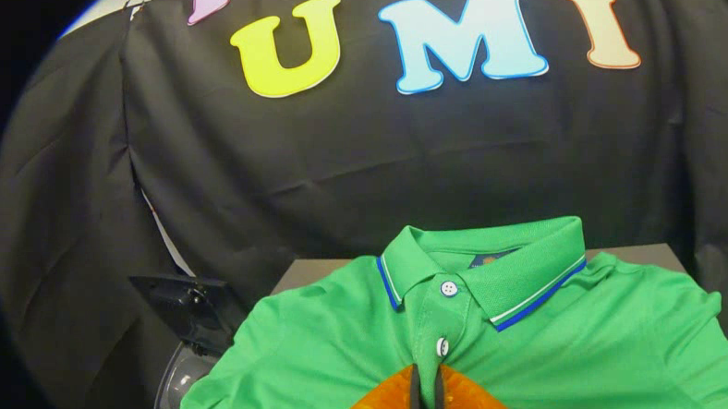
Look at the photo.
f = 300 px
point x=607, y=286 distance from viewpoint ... 158 mm
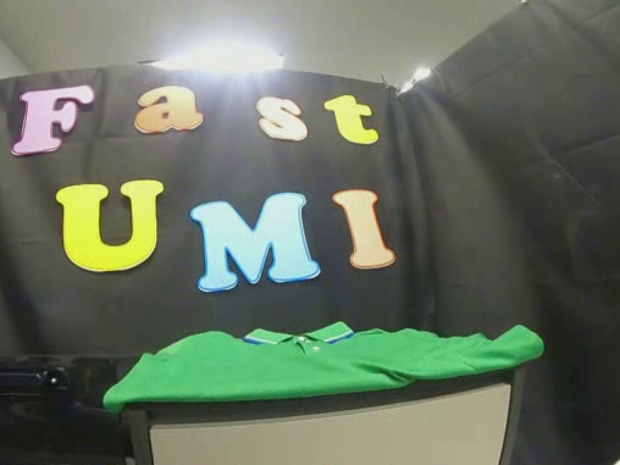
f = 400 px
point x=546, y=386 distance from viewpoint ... 878 mm
